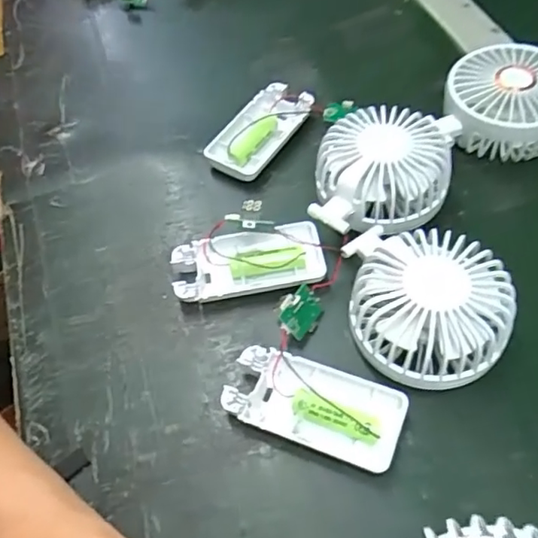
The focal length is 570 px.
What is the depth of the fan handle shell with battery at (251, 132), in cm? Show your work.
Edges: (305, 91), (231, 177)
Real size ≈ 8.7 cm
Apparent size = √((305 - 231)² + (177 - 91)²) = 113 px
Distance = focal length · real size / apparent size = 570 · 8.7 / 113 = 43.9 cm
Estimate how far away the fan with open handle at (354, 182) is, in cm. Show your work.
Edges: (173, 283), (459, 133)
Real size ≈ 21.1 cm
Apparent size = √((459 - 173)² + (283 - 133)²) = 323 px
Distance = focal length · real size / apparent size = 570 · 21.1 / 323 = 37.2 cm
